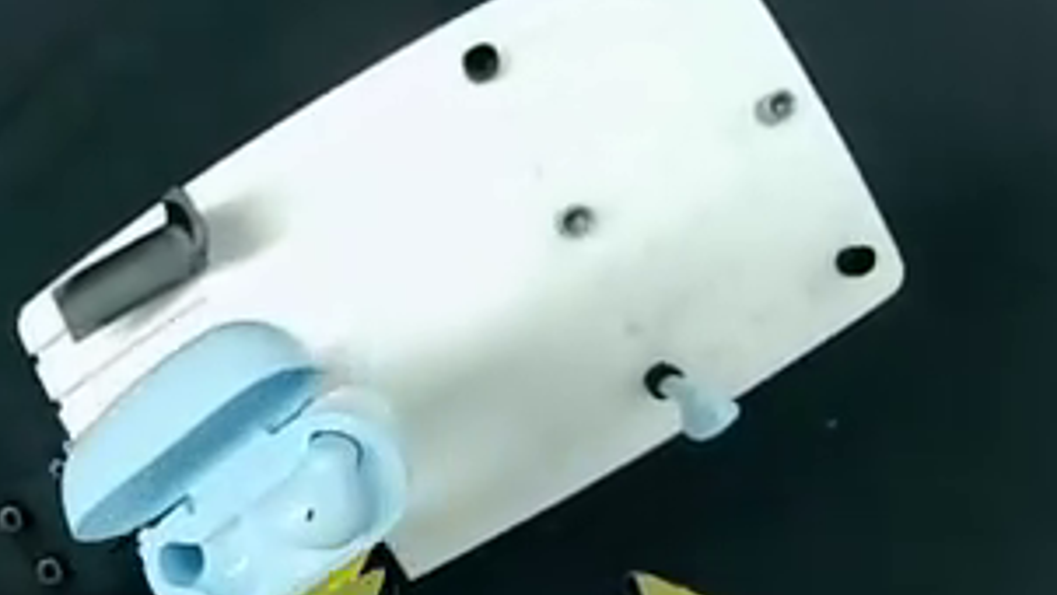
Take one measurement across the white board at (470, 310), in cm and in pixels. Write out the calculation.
Actual size ≈ 15.8 cm
Endpoints: (343, 87), (574, 491)
Apparent size = √((574 - 343)² + (491 - 87)²) = 465 px
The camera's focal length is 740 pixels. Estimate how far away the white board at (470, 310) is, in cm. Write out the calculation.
Distance = focal length × actual size / apparent size = 740 × 15.8 / 465 = 25.1 cm
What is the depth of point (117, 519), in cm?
10.0
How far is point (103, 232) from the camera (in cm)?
24.7
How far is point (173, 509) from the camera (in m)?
0.108
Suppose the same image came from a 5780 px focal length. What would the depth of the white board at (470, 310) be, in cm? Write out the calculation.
Distance = focal length × actual size / apparent size = 5780 × 15.8 / 465 = 196.4 cm
